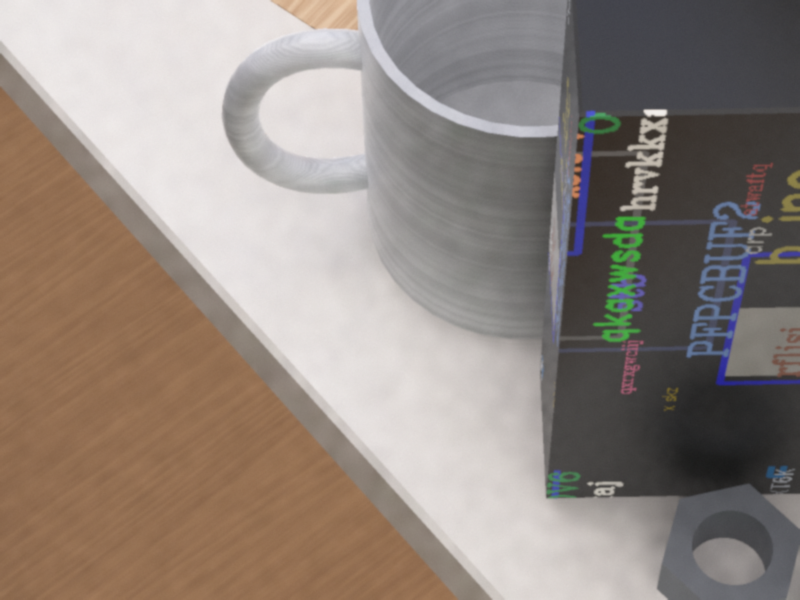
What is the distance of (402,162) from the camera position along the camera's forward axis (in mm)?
608

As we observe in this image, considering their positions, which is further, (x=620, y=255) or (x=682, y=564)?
(x=682, y=564)

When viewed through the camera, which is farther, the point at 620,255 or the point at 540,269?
the point at 540,269

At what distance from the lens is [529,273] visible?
627mm

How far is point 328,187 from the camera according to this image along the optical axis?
65.4cm

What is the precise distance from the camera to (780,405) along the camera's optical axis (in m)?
0.589

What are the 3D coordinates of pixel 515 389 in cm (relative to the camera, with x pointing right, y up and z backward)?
(3.1, -2.4, -65.1)

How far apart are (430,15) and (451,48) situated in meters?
0.022

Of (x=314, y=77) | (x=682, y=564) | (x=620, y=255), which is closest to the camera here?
(x=620, y=255)

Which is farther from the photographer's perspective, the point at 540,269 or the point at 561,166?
the point at 540,269

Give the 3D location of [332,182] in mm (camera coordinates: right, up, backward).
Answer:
(-18, 32, -653)

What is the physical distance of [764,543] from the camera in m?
0.618

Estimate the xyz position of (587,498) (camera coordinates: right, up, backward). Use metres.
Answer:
(0.049, -0.052, -0.635)

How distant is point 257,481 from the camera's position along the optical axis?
59.67 inches

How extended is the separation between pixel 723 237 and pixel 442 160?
0.314 ft

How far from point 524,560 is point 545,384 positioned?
0.151 feet

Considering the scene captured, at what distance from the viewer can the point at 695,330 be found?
55.5cm

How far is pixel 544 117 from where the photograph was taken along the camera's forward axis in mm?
689

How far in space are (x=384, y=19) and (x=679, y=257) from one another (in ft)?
0.448

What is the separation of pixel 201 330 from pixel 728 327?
1036 mm

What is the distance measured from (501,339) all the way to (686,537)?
0.082 meters

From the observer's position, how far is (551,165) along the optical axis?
58.3cm

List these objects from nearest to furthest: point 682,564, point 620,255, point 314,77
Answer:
point 620,255 < point 682,564 < point 314,77
